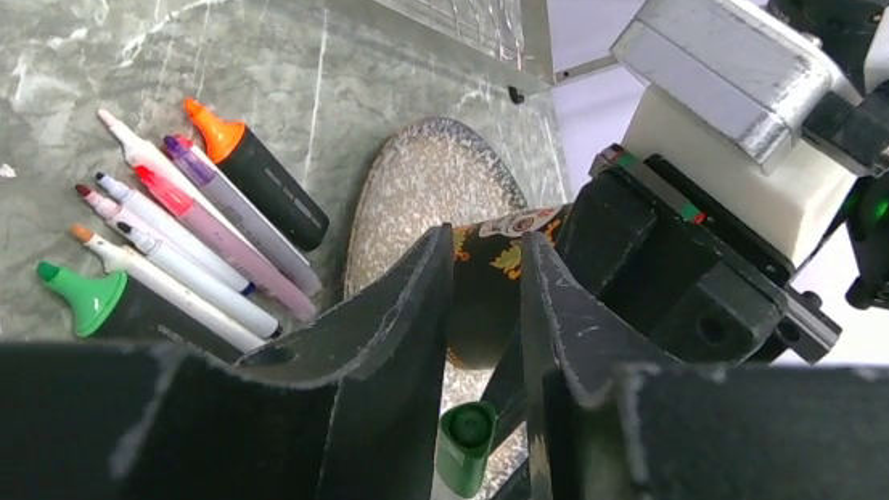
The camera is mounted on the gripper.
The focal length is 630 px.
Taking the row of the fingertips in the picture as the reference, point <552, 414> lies below it.
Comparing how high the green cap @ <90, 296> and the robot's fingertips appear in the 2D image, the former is lower.
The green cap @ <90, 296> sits 17 cm from the gripper's fingertips.
